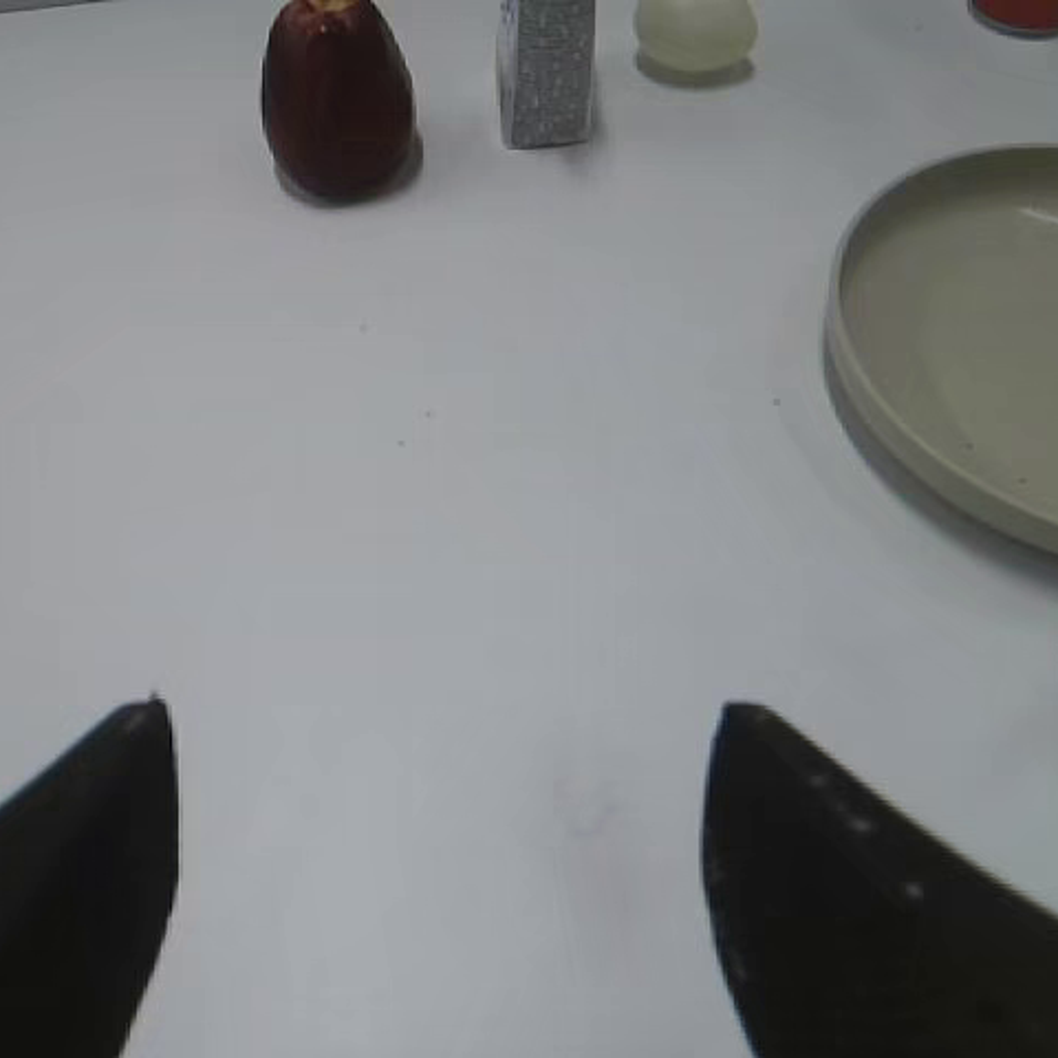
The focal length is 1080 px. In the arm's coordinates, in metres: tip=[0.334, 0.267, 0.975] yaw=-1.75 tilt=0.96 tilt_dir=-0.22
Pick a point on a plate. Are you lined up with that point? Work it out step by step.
Plate: pixel (973, 287)
Going straight down, the gripper lands at: (374, 1047)
Offset right in the image ≈ 0.224 m
Offset up in the image ≈ 0.271 m
Image right, in the arm's axes = (cos(yaw), sin(yaw)) = (cos(-1.75), sin(-1.75)) = (-0.178, -0.984)
Image up, in the arm's axes = (-sin(yaw), cos(yaw)) = (0.984, -0.178)
Move = offset right × image right + offset up × image up = 0.224 × (-0.178, -0.984) + 0.271 × (0.984, -0.178) = (0.227, -0.269) m
New position = tip + move = (0.334, 0.267) + (0.227, -0.269) = (0.561, -0.002) m
Length of the move = √(0.227² + (-0.269)²) = 0.352 m
Lined up (within 0.02 m)? 0.352 ≥ 0.02, so no
